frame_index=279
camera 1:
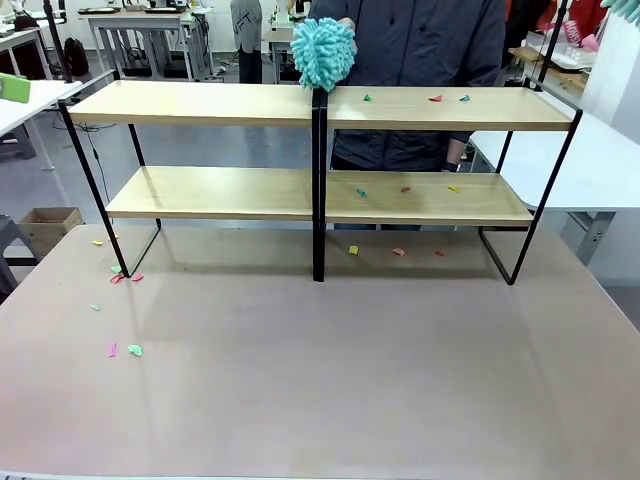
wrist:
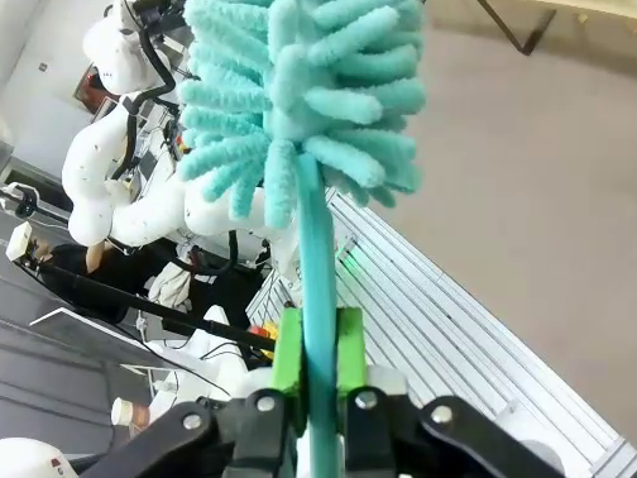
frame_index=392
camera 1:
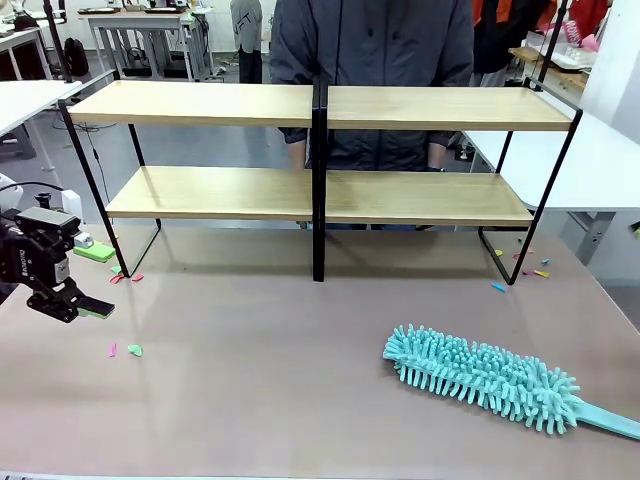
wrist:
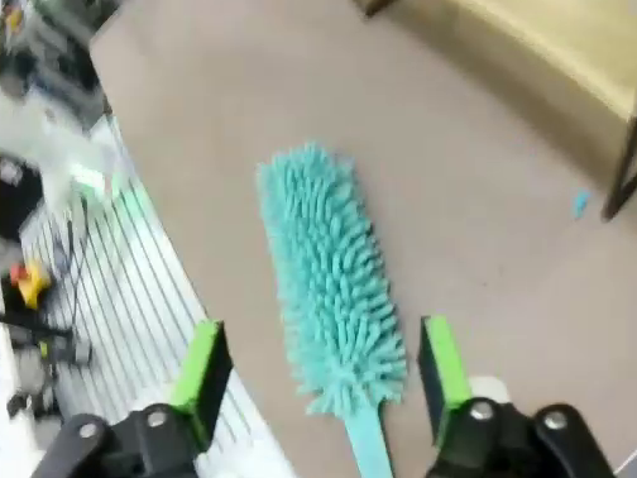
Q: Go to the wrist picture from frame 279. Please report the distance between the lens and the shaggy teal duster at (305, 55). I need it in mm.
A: Roughly 106 millimeters from the viewpoint.
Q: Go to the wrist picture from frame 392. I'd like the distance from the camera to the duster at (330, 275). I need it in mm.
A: I'd estimate 442 millimeters.
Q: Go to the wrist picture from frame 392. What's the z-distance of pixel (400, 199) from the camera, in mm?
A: I'd say 472 millimeters.
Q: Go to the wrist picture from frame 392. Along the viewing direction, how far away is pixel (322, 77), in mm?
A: Pixel (322, 77) sits about 567 millimeters away.
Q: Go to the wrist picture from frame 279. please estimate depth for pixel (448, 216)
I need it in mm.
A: Its depth is about 734 millimeters.
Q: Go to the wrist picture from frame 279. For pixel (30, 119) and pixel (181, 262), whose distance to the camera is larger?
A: Pixel (30, 119) is more distant.
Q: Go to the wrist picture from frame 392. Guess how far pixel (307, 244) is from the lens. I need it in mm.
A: 461 millimeters, roughly.
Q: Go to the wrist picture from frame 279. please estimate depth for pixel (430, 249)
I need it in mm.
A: Looks like 738 millimeters.
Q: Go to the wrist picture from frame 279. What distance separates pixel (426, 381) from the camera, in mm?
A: Its depth is about 808 millimeters.
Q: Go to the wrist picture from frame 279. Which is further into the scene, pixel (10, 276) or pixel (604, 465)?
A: Pixel (10, 276) is the more distant one.
